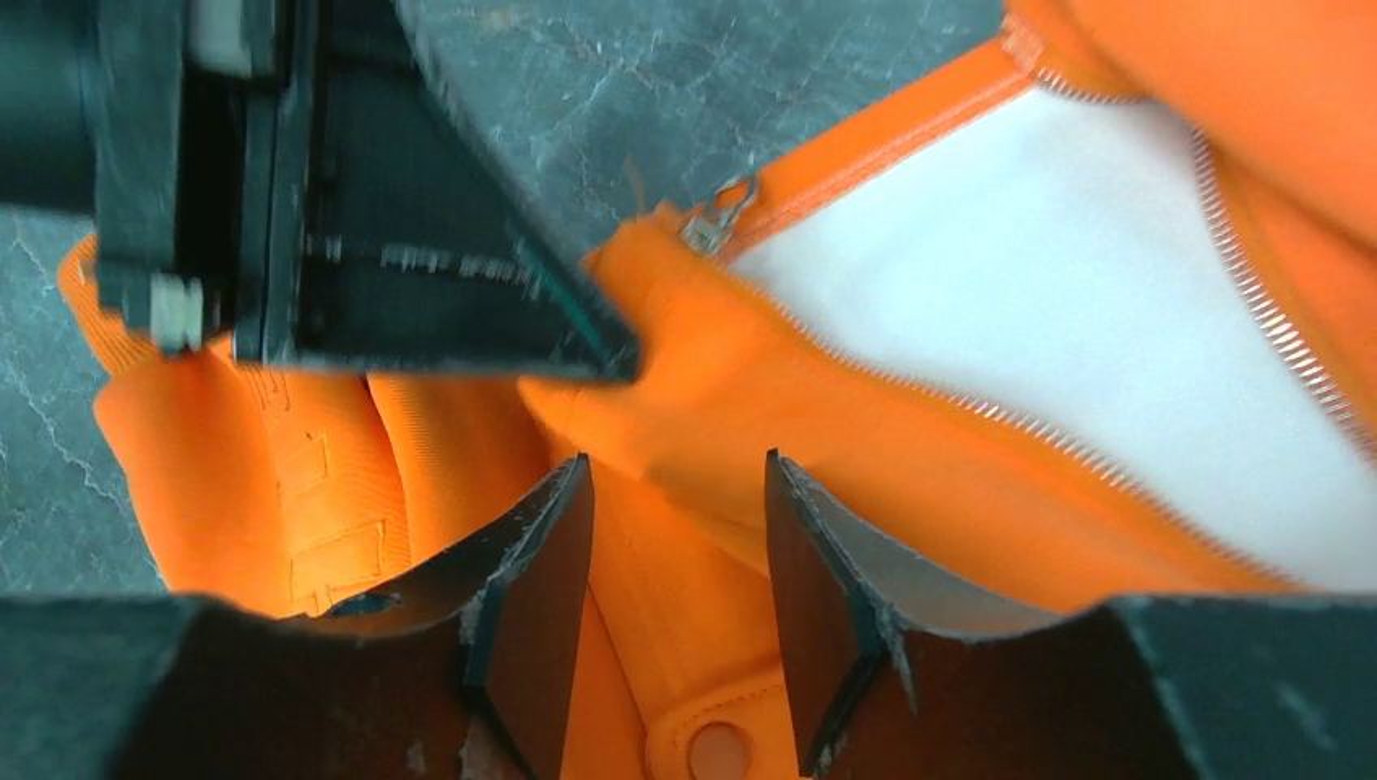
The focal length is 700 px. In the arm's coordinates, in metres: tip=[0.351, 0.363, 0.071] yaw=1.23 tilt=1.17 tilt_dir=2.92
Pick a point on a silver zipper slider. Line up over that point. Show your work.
Silver zipper slider: at (705, 234)
Spot straight below the gripper: (704, 486)
Offset right in the picture ≈ -0.004 m
Offset up in the picture ≈ 0.076 m
Picture right, in the arm's axes = (cos(yaw), sin(yaw)) = (cos(1.23), sin(1.23)) = (0.334, 0.942)
Picture up, in the arm's axes = (-sin(yaw), cos(yaw)) = (-0.942, 0.334)
Move = offset right · picture right + offset up · picture up = -0.004 · (0.334, 0.942) + 0.076 · (-0.942, 0.334) = (-0.073, 0.022) m
Goal = tip + move = (0.351, 0.363) + (-0.073, 0.022) = (0.278, 0.385) m
Length of the move = √((-0.073)² + 0.022²) = 0.076 m
Already lined up (within 0.02 m)? 0.076 ≥ 0.02, so no
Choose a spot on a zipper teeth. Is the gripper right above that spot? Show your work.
Zipper teeth: at (1283, 337)
Spot straight below the gripper: (704, 486)
Offset right in the picture ≈ 0.139 m
Offset up in the picture ≈ 0.034 m
Picture right, in the arm's axes = (cos(yaw), sin(yaw)) = (cos(1.23), sin(1.23)) = (0.334, 0.942)
Picture up, in the arm's axes = (-sin(yaw), cos(yaw)) = (-0.942, 0.334)
Move = offset right · picture right + offset up · picture up = 0.139 · (0.334, 0.942) + 0.034 · (-0.942, 0.334) = (0.014, 0.142) m
Goal = tip + move = (0.351, 0.363) + (0.014, 0.142) = (0.365, 0.505) m
Length of the move = √(0.014² + 0.142²) = 0.143 m
Lined up (within 0.02 m)? 0.143 ≥ 0.02, so no
